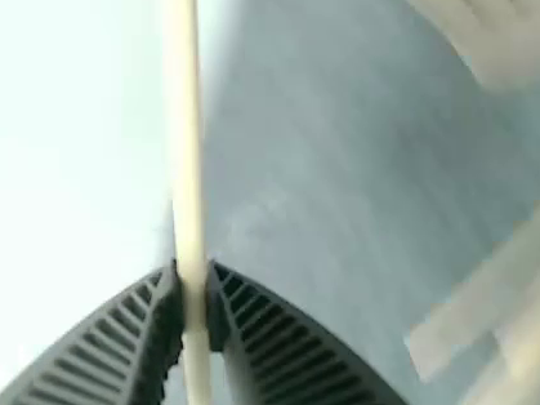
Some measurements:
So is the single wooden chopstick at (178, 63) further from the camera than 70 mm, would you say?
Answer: Yes
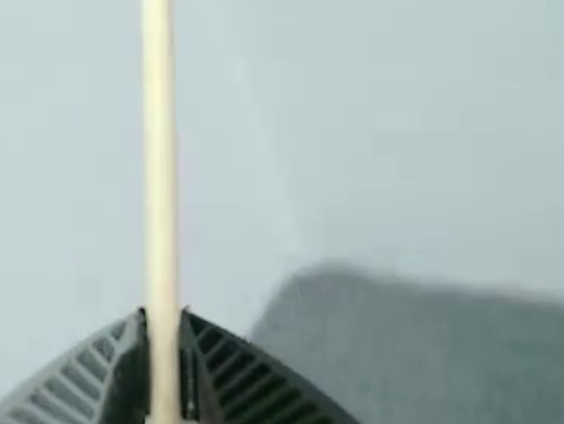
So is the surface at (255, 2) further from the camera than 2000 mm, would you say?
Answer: No
